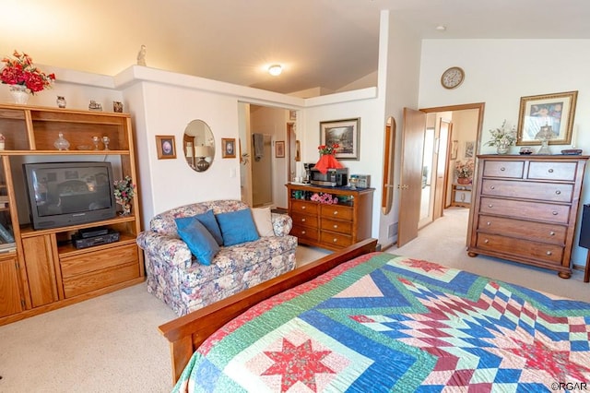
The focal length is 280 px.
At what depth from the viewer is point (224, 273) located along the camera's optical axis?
8.18 feet

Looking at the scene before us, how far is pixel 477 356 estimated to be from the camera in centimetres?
98

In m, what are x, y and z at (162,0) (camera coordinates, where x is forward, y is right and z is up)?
(2.86, -1.33, 1.98)

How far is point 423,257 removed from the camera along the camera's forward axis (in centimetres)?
380

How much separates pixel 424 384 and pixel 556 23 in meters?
3.89

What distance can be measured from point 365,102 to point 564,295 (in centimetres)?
305

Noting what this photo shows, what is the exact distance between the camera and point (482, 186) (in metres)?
3.60

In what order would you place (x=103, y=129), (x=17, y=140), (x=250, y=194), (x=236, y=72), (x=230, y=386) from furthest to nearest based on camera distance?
(x=250, y=194) → (x=236, y=72) → (x=103, y=129) → (x=17, y=140) → (x=230, y=386)

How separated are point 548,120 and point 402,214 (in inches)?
80.2

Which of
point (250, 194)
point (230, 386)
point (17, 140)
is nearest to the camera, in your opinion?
point (230, 386)

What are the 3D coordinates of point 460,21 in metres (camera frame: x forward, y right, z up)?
(3.38, 1.97, 2.08)

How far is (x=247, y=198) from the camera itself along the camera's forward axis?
19.5 feet

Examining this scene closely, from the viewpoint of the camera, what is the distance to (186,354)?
1.19 meters

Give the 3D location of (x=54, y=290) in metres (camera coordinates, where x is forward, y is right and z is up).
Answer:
(2.55, -2.16, -0.84)

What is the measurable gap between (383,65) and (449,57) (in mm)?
1254

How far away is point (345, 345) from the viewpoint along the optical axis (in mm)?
1049

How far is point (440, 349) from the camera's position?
1.02 meters

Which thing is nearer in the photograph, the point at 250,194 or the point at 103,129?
the point at 103,129

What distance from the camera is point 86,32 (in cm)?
309

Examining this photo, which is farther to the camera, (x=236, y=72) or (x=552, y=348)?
(x=236, y=72)

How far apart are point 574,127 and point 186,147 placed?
4460mm

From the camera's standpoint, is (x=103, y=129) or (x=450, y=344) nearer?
(x=450, y=344)

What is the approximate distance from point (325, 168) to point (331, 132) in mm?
864
